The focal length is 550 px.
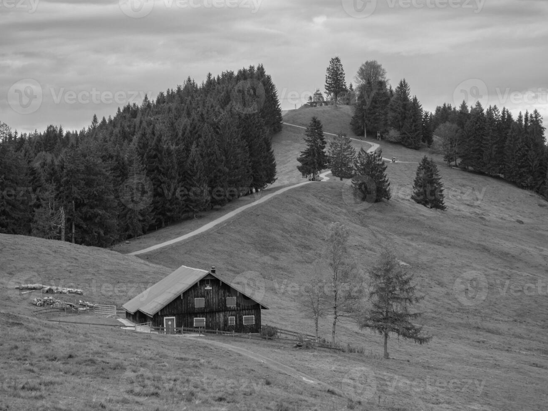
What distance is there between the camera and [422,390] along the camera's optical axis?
34.0m

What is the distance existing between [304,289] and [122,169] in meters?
35.5

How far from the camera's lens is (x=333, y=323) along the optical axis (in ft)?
154

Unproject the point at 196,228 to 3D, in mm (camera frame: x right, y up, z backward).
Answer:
(-10346, -3109, -73490)

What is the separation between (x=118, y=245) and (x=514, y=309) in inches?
1908

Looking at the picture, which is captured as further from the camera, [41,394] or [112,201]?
[112,201]

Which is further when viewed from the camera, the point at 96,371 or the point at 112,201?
the point at 112,201

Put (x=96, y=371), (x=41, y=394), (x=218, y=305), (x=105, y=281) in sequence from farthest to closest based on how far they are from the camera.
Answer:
(x=105, y=281), (x=218, y=305), (x=96, y=371), (x=41, y=394)

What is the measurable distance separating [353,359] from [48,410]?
84.1 feet

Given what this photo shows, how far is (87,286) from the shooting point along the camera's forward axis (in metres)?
50.9

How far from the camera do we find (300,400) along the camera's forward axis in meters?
24.7

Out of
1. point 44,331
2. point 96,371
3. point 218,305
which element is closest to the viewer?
point 96,371

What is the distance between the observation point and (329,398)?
26846 millimetres

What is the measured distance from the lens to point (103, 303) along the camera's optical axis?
4785cm

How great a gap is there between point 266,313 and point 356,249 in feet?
84.3

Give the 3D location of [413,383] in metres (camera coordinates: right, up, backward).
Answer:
(8.90, -11.38, -35.05)

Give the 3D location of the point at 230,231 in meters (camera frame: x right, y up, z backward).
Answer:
(-5.74, -3.46, -72.53)

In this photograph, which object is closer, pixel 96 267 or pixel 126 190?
pixel 96 267

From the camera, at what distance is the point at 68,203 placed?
67.1m

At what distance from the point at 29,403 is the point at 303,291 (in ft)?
144

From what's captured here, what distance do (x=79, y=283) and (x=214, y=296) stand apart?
14925 mm

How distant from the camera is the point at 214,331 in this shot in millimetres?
43054

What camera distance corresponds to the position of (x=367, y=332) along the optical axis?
176 ft
